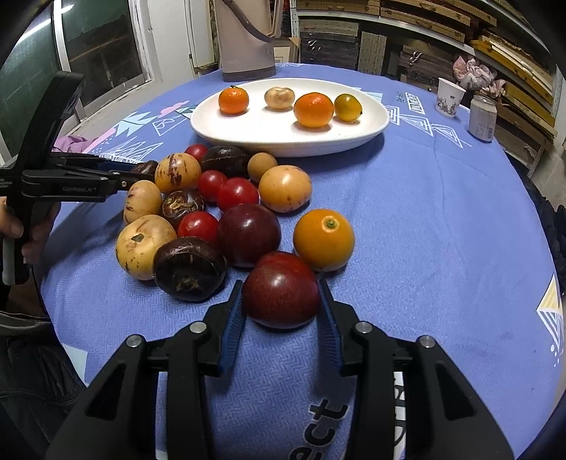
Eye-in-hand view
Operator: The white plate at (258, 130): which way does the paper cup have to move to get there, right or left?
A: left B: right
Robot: A
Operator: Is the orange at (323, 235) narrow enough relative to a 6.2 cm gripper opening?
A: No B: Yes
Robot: B
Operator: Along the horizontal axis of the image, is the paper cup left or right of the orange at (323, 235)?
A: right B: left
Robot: A
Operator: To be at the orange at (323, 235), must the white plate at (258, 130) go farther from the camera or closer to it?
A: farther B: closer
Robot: B
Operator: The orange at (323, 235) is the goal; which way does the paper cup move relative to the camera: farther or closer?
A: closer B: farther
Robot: A
